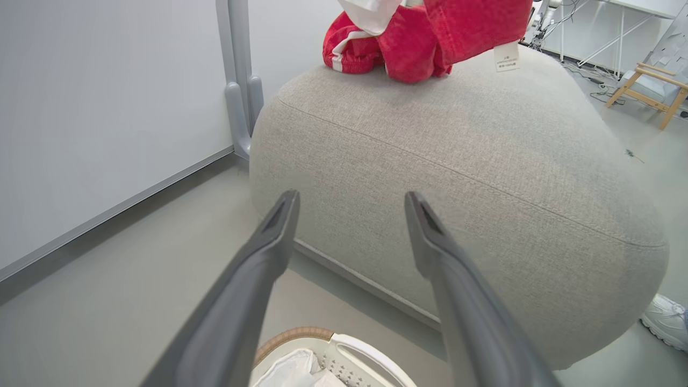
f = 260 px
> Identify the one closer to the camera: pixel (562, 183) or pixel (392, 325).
Pixel (562, 183)
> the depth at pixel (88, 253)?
48 cm
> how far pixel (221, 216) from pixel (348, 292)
33 cm
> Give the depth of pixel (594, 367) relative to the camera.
46 cm
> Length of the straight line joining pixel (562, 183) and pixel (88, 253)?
77 cm
